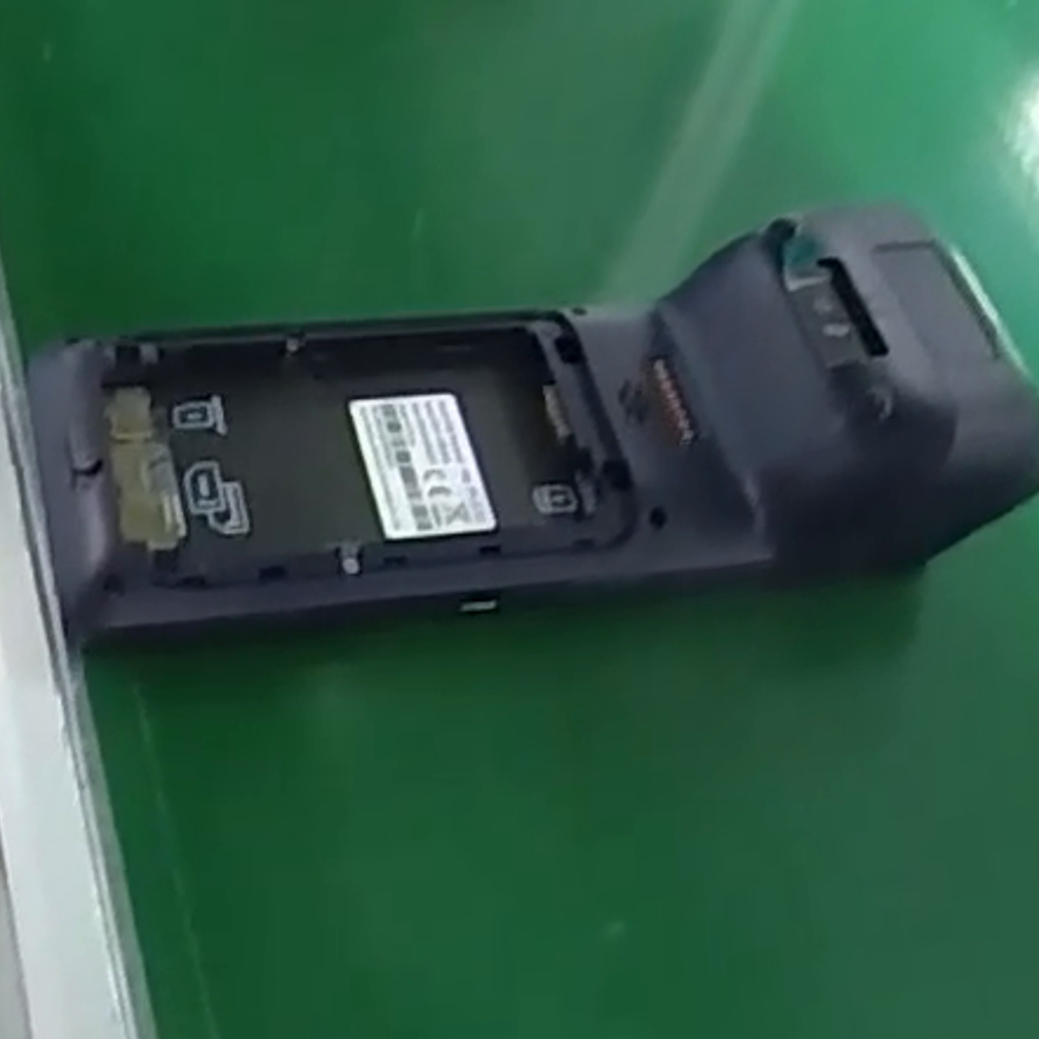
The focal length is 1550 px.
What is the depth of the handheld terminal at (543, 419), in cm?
34.3
